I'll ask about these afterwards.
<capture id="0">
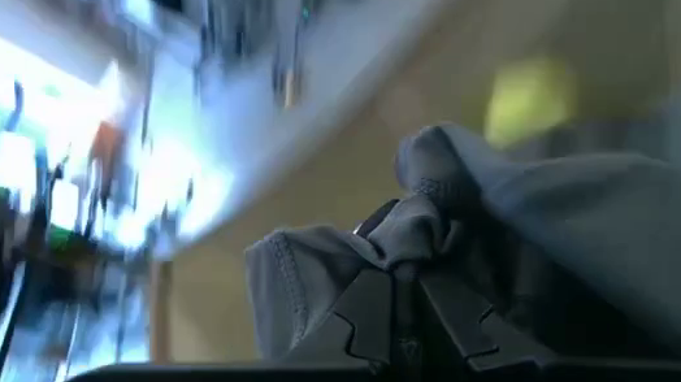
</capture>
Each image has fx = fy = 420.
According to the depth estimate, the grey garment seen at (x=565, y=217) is 10.0 cm from the camera.
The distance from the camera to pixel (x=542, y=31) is 17.8 cm.
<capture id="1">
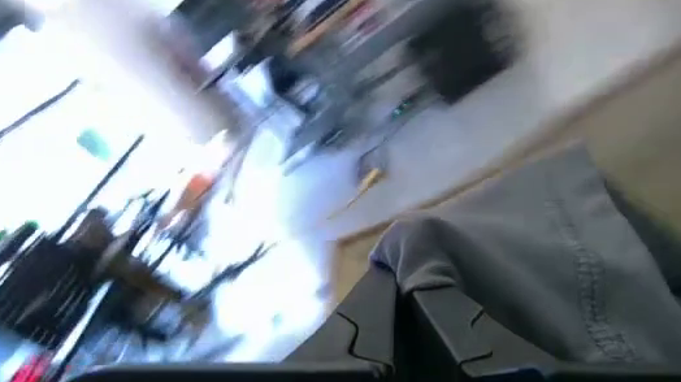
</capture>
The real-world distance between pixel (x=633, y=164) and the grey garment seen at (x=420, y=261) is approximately 25.9 cm.
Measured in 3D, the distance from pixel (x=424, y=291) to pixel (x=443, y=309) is 0.9 cm.
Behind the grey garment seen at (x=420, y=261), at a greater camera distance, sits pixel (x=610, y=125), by 16.7 cm.
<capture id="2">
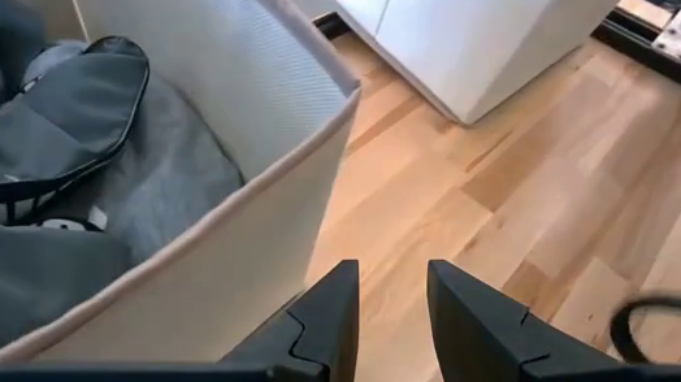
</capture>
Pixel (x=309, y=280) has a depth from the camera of 31.8 cm.
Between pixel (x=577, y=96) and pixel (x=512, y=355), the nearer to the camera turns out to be pixel (x=512, y=355).
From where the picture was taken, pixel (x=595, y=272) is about 34.6 cm away.
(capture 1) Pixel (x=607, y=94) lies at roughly 25.9 cm from the camera.
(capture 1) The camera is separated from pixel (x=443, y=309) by 7.4 cm.
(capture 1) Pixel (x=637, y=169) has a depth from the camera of 28.0 cm.
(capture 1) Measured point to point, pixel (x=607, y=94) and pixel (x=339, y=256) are 22.6 cm apart.
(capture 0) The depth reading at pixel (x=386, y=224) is 10.8 cm.
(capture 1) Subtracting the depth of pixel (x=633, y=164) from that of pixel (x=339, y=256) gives 7.4 cm.
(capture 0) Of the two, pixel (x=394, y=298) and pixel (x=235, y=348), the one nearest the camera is pixel (x=394, y=298).
